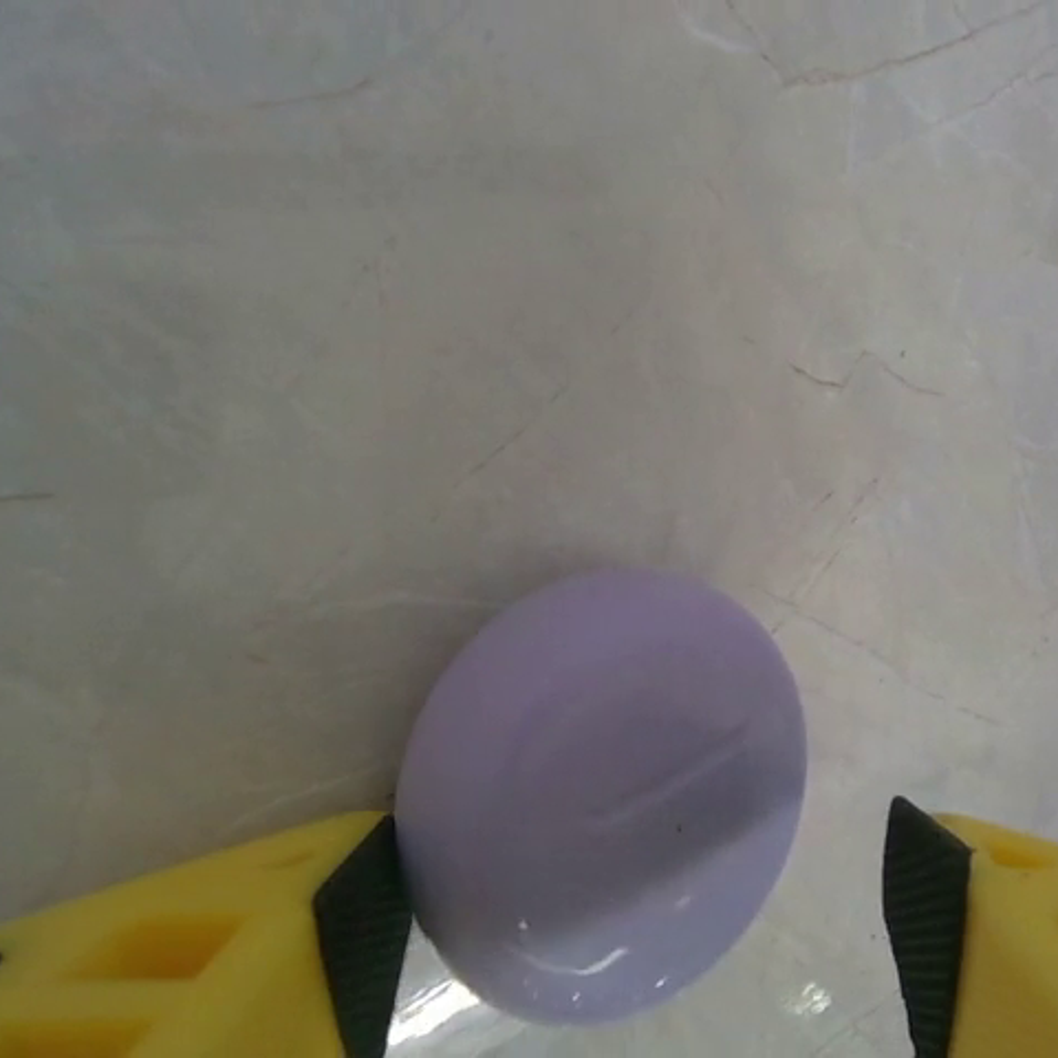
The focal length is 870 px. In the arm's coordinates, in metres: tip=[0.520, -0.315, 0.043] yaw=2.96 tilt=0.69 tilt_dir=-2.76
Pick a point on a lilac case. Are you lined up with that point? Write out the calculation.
Lilac case: pixel (602, 794)
Spot straight below the gripper: (649, 859)
Offset right in the picture: about -0.009 m
Offset up in the picture: about 0.011 m
Picture right, in the arm's axes = (cos(yaw), sin(yaw)) = (cos(2.96), sin(2.96)) = (-0.984, 0.181)
Picture up, in the arm's axes = (-sin(yaw), cos(yaw)) = (-0.181, -0.984)
Move = offset right * picture right + offset up * picture up = -0.009 * (-0.984, 0.181) + 0.011 * (-0.181, -0.984) = (0.007, -0.012) m
Goal = tip + move = (0.520, -0.315) + (0.007, -0.012) = (0.527, -0.327) m
Distance to move = sqrt(0.007^2 + (-0.012)^2) = 0.014 m
Lined up (within 0.02 m)? 0.014 < 0.02, so yes
